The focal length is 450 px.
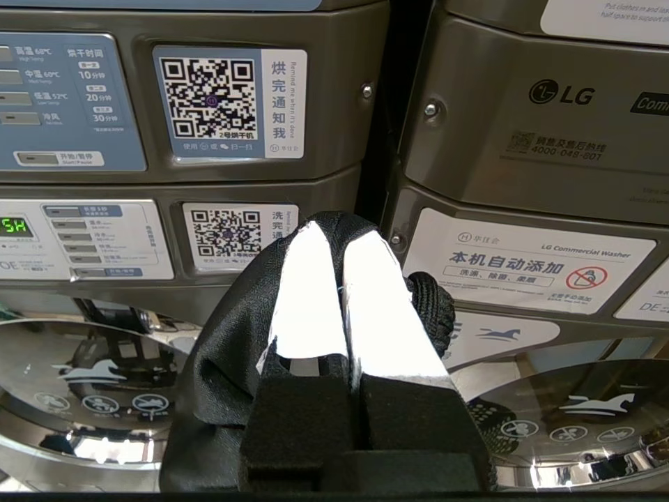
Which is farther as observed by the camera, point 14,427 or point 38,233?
point 14,427

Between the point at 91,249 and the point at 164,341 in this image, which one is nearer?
the point at 91,249

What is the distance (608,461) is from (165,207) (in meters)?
0.826

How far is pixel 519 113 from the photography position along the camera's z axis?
31.1 centimetres

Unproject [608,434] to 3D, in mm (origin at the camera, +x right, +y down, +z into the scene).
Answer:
(414, 278, 722)

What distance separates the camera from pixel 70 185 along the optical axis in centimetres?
34.1

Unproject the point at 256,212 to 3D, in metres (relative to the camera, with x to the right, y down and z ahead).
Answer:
(-0.069, -0.034, 0.393)

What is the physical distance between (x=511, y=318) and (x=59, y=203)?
43.3cm

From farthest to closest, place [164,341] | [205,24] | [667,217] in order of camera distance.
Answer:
[164,341] → [667,217] → [205,24]

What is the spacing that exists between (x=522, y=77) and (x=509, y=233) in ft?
0.449

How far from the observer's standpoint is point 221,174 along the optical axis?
0.354 m

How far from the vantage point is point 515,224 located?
1.251 feet

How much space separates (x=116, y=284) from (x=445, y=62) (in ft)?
1.158

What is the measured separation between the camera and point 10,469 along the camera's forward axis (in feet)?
2.827

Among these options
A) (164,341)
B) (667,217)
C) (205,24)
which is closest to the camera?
(205,24)

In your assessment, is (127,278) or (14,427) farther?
(14,427)

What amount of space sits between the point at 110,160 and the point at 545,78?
30.2cm

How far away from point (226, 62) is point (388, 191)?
188mm

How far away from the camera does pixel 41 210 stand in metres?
0.355

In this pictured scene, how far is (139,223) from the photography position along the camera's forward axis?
1.238 feet

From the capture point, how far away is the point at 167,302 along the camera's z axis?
18.48 inches

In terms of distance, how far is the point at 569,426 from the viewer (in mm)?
704

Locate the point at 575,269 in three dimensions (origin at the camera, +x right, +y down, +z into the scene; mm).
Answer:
(210, 16, 415)
